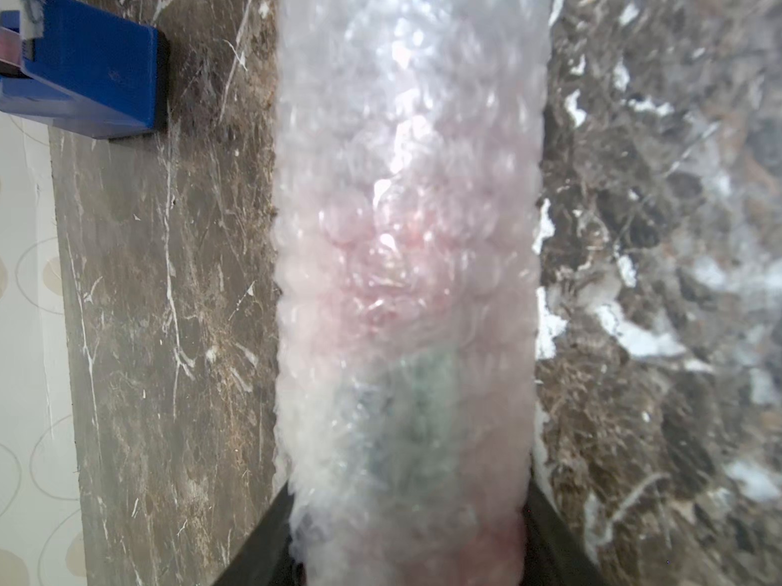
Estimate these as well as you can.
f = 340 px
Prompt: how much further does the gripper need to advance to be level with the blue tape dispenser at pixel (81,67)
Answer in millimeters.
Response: ~179 mm

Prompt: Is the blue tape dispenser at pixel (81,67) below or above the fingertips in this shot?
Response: above

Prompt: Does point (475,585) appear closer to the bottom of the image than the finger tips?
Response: yes

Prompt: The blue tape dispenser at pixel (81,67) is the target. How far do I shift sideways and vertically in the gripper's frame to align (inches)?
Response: 7.8 in left and 4.5 in up

